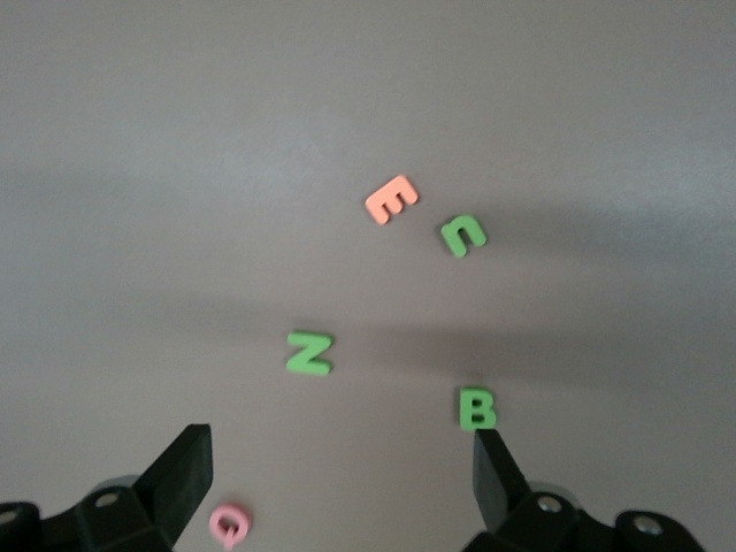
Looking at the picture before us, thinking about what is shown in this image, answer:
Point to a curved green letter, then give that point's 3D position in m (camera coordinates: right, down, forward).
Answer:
(465, 223), at (0.062, -0.038, 0.294)

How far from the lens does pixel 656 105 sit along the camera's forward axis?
276 millimetres

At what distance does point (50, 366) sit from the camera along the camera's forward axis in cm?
35.9

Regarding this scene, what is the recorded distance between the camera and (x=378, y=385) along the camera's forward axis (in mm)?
330

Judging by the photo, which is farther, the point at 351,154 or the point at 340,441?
the point at 340,441

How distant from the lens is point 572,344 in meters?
0.308

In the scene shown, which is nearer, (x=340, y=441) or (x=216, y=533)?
(x=340, y=441)

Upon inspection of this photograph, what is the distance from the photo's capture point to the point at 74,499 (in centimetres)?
38.1

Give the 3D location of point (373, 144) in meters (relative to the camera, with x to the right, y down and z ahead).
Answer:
(0.001, -0.092, 0.298)

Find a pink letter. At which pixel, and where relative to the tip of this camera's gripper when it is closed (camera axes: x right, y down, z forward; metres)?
(230, 523), offset (-0.106, 0.138, 0.200)

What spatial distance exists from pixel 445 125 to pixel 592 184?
103 millimetres

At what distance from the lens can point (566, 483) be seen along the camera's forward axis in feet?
1.074

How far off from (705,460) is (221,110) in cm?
41.9

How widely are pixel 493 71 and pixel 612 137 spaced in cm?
8.6

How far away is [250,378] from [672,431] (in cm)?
30.8

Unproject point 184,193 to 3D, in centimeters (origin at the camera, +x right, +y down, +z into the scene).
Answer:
(-13.4, -6.3, 31.9)

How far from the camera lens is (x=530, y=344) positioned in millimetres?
311

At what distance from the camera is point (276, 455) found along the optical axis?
1.148ft

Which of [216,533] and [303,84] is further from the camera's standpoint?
[216,533]
